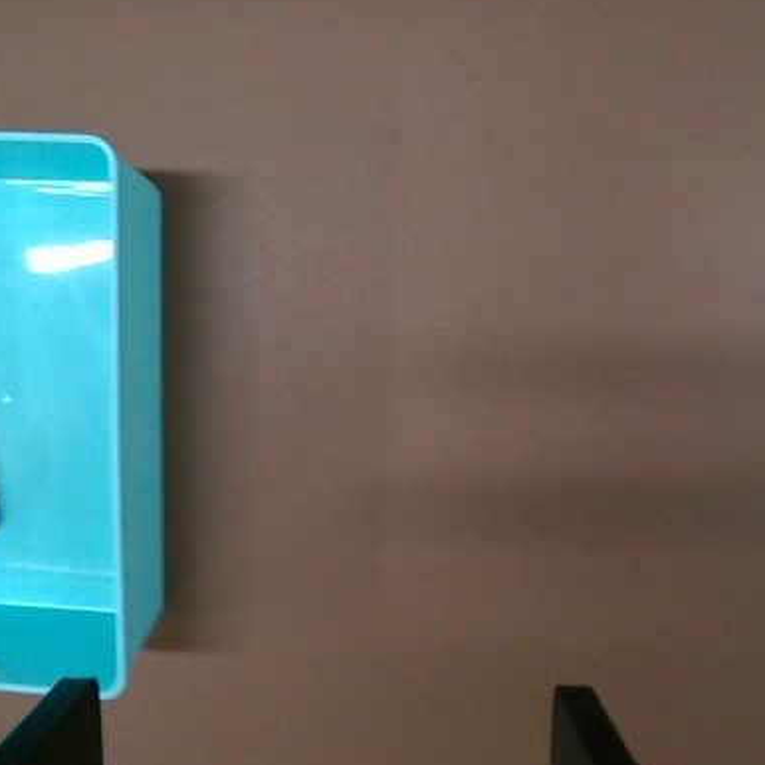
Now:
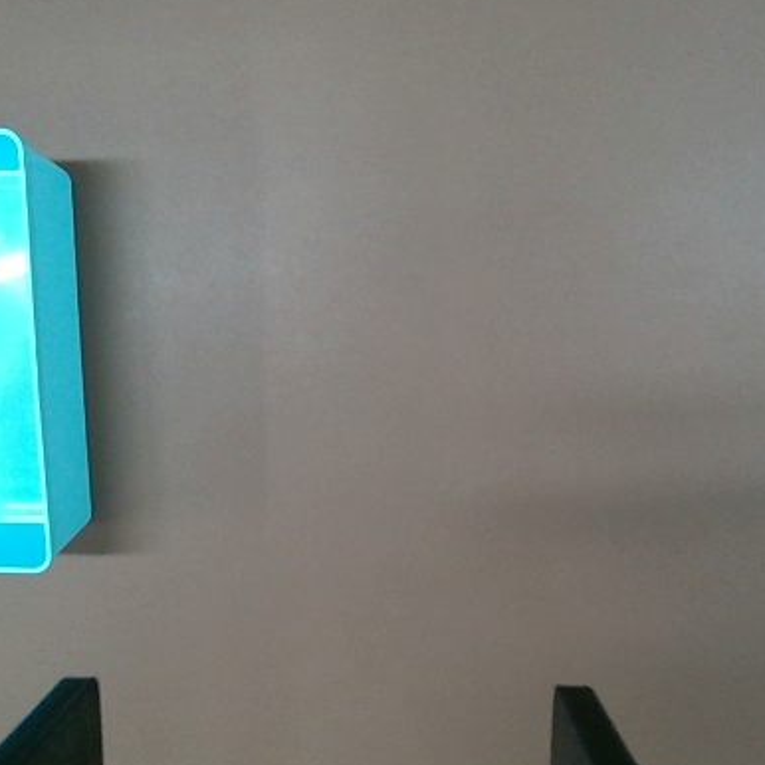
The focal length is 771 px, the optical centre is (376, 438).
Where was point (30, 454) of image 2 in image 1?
[93, 528]
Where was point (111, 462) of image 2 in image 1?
[193, 542]
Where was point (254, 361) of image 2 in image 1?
[377, 428]
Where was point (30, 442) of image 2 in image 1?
[94, 514]
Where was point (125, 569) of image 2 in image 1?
[204, 669]
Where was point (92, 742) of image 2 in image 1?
on the gripper
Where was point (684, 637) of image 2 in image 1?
out of view
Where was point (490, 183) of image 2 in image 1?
[689, 221]
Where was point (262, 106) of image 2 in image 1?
[407, 111]
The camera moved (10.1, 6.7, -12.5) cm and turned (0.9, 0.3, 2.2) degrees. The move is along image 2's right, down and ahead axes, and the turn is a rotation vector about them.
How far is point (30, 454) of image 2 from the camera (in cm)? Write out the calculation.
In image 1: (93, 528)
Lens distortion: small
Corrected for the turn = (93, 528) rotated by (-0.9, -0.3, -2.2) degrees = (92, 551)
Parallax in y = 551 - 454 = 97 px
Pixels from centre = 551 - 438 = 113 px
Depth = (focal length * move down - pixels from centre * move ahead) / parallax = (771 * 6.7 - 113 * (-12.5)) / 97 = (5165.7 - (-1412.5)) / 97 = 6578.2 / 97 = 67.8 cm
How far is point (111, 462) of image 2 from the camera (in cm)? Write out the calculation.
In image 1: (193, 542)
Lens distortion: small
Corrected for the turn = (193, 542) rotated by (-0.9, -0.3, -2.2) degrees = (193, 562)
Parallax in y = 562 - 462 = 100 px
Pixels from centre = 562 - 438 = 124 px
Depth = (focal length * move down - pixels from centre * move ahead) / parallax = (771 * 6.7 - 124 * (-12.5)) / 100 = (5165.7 - (-1550)) / 100 = 6715.7 / 100 = 67.2 cm
